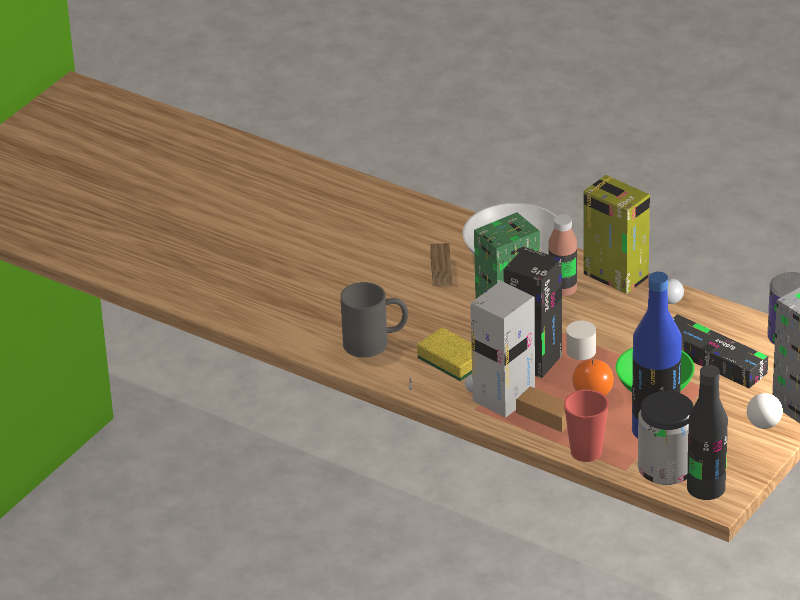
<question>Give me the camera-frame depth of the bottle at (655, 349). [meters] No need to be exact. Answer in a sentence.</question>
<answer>Along the camera's viewing axis, the bottle at (655, 349) is 5.0 m out.</answer>
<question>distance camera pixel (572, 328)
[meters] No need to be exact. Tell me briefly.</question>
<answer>The image puts pixel (572, 328) at a depth of 5.3 m.</answer>
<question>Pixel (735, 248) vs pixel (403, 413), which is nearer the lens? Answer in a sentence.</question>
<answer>Out of pixel (735, 248) and pixel (403, 413), closest to the camera is pixel (403, 413).</answer>
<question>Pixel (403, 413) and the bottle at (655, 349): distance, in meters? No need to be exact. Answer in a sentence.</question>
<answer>Between pixel (403, 413) and the bottle at (655, 349), the distance is 0.5 m.</answer>
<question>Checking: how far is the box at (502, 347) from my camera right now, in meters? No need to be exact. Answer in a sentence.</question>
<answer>In camera coordinates, the box at (502, 347) has a depth of 5.1 m.</answer>
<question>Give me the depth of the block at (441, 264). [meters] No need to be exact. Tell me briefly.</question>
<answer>The block at (441, 264) is at a depth of 5.4 m.</answer>
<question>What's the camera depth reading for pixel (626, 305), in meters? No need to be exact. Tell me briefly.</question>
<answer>In camera coordinates, pixel (626, 305) has a depth of 5.4 m.</answer>
